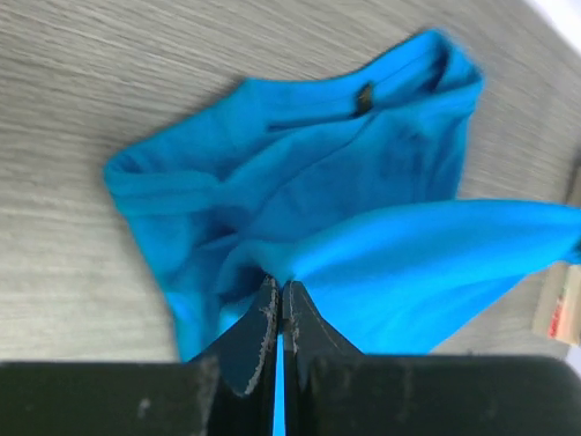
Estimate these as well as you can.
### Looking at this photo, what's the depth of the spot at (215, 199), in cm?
22

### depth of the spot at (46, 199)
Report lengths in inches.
7

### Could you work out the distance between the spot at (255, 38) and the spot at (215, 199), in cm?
8

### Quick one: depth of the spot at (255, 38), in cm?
22

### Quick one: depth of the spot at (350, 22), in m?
0.26

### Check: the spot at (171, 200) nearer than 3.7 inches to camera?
no

